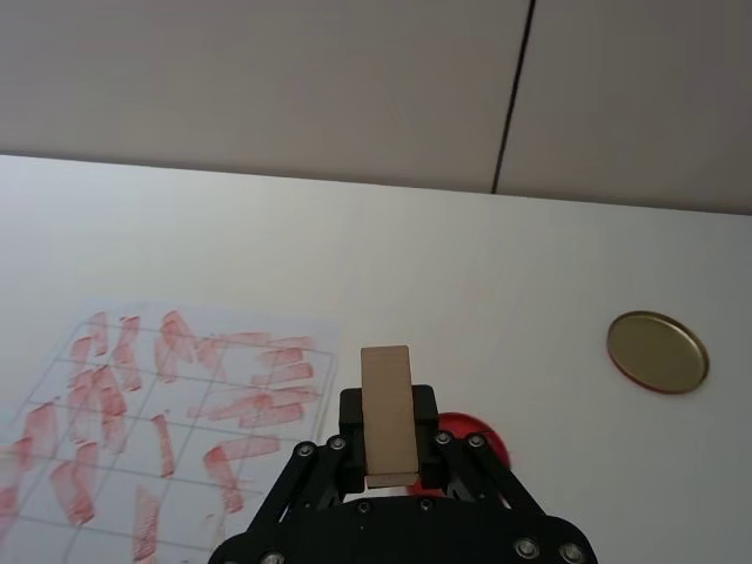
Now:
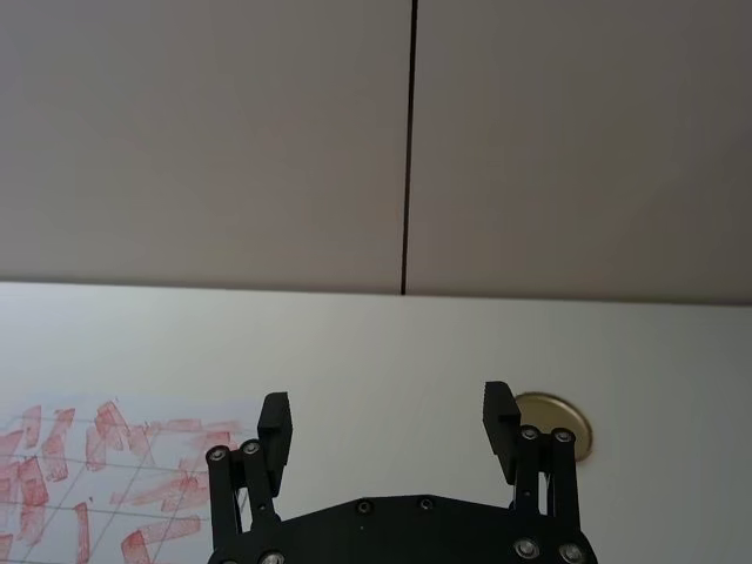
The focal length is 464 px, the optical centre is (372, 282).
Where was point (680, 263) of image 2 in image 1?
out of view
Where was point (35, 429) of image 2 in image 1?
[103, 336]
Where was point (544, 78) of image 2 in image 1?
out of view
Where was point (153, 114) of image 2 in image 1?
out of view
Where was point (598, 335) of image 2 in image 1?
[717, 252]
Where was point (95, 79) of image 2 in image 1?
out of view
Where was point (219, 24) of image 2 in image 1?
out of view
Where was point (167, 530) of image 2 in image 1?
[247, 447]
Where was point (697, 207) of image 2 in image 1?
out of view
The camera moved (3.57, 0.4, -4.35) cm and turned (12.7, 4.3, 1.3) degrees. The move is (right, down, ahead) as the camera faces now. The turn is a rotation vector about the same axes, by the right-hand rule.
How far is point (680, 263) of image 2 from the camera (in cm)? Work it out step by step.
Match in image 1: out of view, so can't triangulate
Depth by eye ≈ 42.4 cm
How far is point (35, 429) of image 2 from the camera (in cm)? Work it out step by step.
Match in image 1: (103, 336)
Lens distortion: small
Without the rotation = (103, 336) rotated by (-12.7, -4.3, -1.3) degrees = (40, 458)
Disparity in y = 458 - 429 = 29 px
Pixels from centre = 458 - 282 = 176 px
Depth = (focal length × move down - pixels from centre × move ahead) / disparity = (464 × 0.4 - 176 × (-4.35)) / 29 = (185.6 - (-765.6)) / 29 = 951.2 / 29 = 32.8 cm
